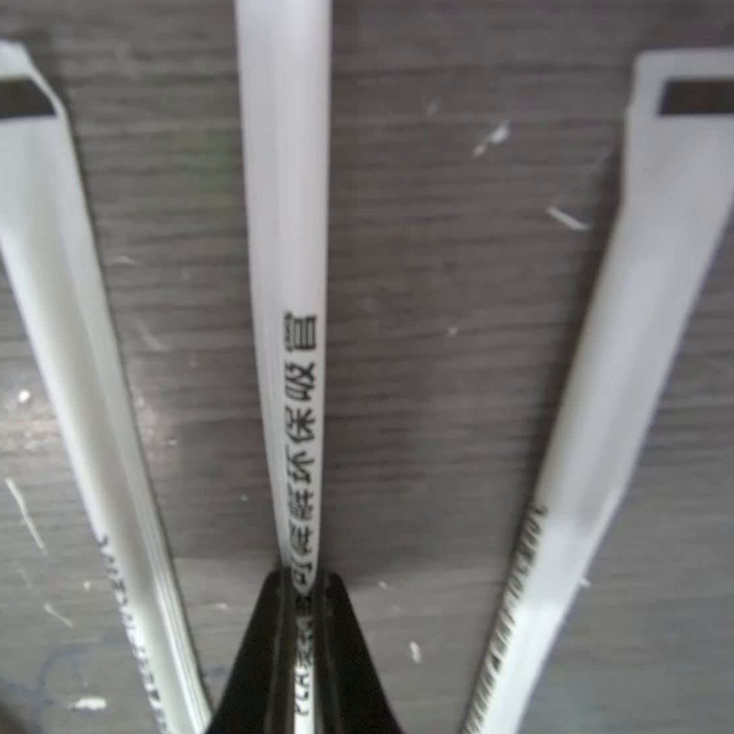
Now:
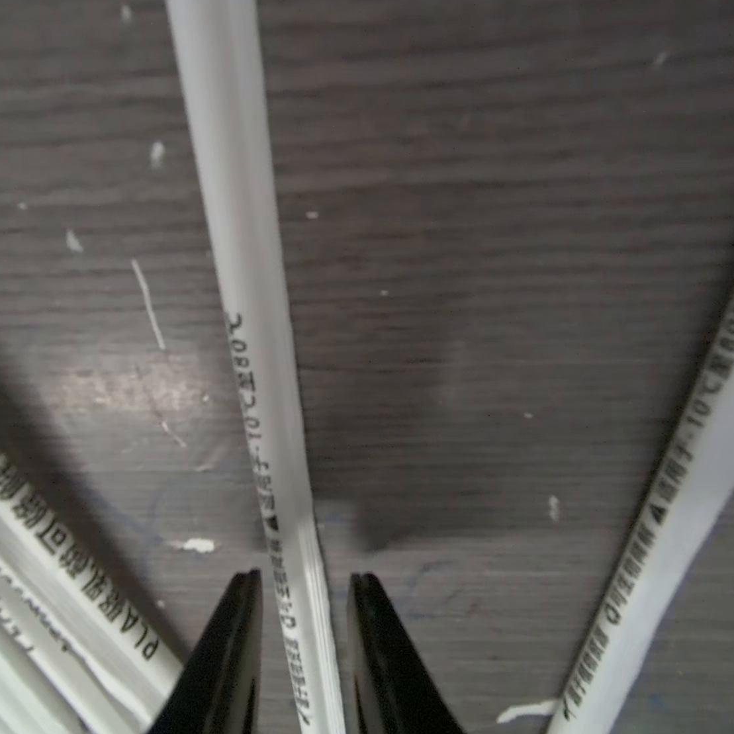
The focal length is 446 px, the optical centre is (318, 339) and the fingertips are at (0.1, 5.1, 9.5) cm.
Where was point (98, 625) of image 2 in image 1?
out of view
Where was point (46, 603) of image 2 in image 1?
out of view
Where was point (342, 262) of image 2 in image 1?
[205, 477]
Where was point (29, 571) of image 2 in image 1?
out of view
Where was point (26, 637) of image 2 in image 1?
out of view
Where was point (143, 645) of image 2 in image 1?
out of view
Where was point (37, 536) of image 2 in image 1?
out of view
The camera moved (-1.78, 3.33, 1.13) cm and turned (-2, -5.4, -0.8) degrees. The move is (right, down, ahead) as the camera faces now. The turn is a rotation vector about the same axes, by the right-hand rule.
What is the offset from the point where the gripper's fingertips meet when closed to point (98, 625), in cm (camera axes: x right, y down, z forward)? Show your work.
Match in image 1: out of view, so can't triangulate
Depth ≈ 10.7 cm
Right of the camera ≈ -5.3 cm
Down from the camera ≈ 6.4 cm
From the fingertips = (right, down, depth) - fingertips = (-5.3, 6.4, 10.7) - (0.1, 5.1, 9.5) = (-5.4, 1.3, 1.2) cm
Between the fingers? no
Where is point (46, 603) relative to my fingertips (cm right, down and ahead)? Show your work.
Match in image 1: out of view, so can't triangulate
Depth ≈ 10.4 cm
Right of the camera ≈ -6.4 cm
Down from the camera ≈ 5.8 cm
From the fingertips = (right, down, depth) - fingertips = (-6.4, 5.8, 10.4) - (0.1, 5.1, 9.5) = (-6.5, 0.7, 0.9) cm
Between the fingers? no
